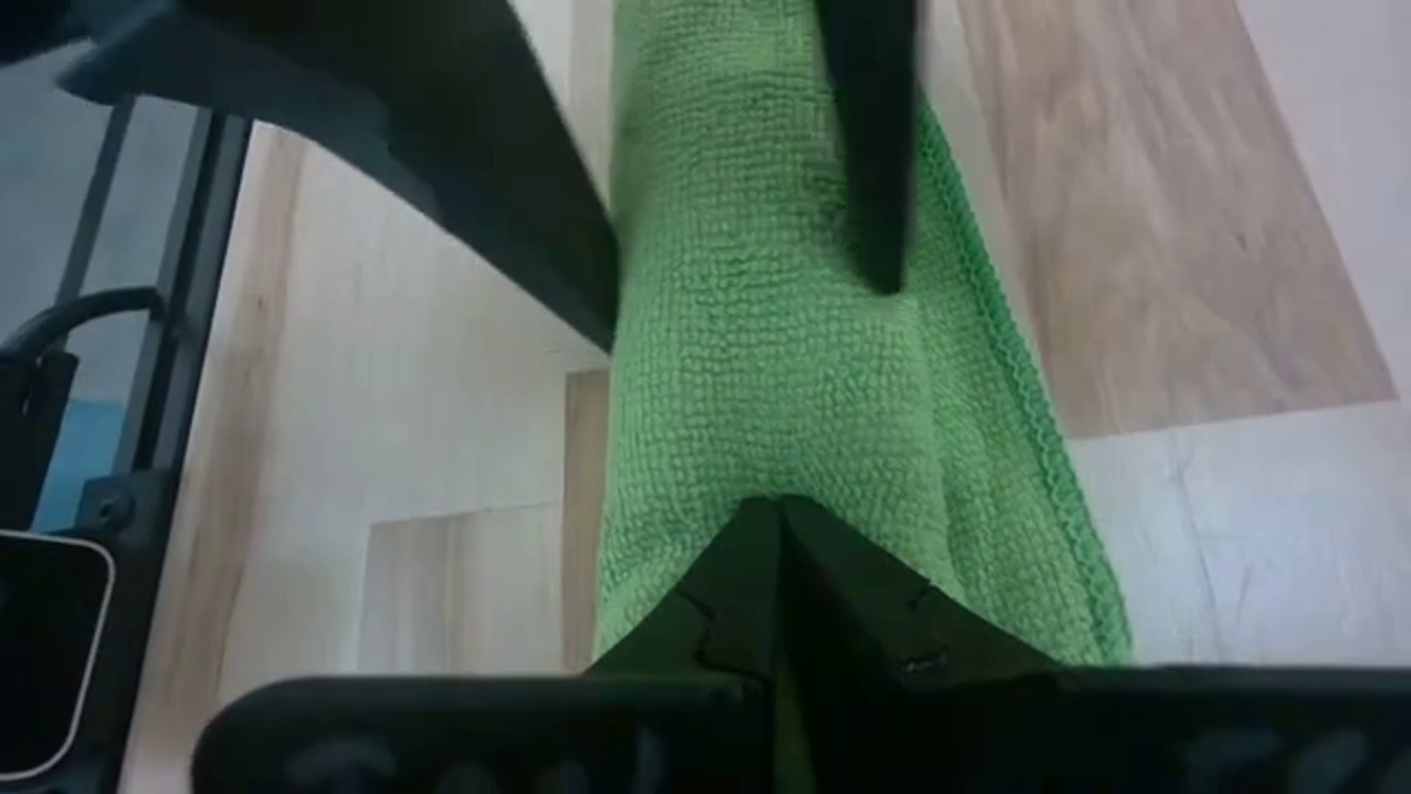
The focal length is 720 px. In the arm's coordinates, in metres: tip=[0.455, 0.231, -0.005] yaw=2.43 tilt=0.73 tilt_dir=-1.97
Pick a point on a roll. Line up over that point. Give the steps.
Roll: at (759, 477)
Going straight down, the gripper lands at: (786, 532)
Error right in the picture ≈ 0.000 m
Error up in the picture ≈ 0.005 m
Picture right, in the arm's axes = (cos(yaw), sin(yaw)) = (cos(2.43), sin(2.43)) = (-0.757, 0.653)
Picture up, in the arm's axes = (-sin(yaw), cos(yaw)) = (-0.653, -0.757)
Move = error right × picture right + error up × picture up = 0.000 × (-0.757, 0.653) + 0.005 × (-0.653, -0.757) = (-0.003, -0.004) m
Target = tip + move = (0.455, 0.231) + (-0.003, -0.004) = (0.452, 0.227) m
Length of the move = √((-0.003)² + (-0.004)²) = 0.005 m
Already lined up (within 0.02 m)? 0.005 < 0.02, so yes
